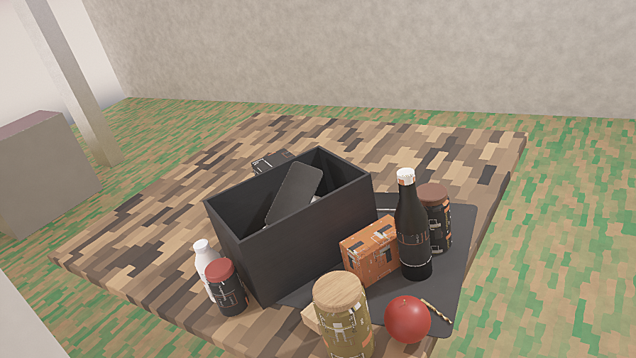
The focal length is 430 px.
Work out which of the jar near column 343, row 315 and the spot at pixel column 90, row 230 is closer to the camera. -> the jar near column 343, row 315
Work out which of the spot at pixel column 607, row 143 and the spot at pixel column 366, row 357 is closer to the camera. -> the spot at pixel column 366, row 357
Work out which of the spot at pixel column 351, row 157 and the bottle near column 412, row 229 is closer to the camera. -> the bottle near column 412, row 229
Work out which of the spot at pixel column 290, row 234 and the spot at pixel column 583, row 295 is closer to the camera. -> the spot at pixel column 290, row 234
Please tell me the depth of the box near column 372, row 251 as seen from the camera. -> approx. 82.2 cm
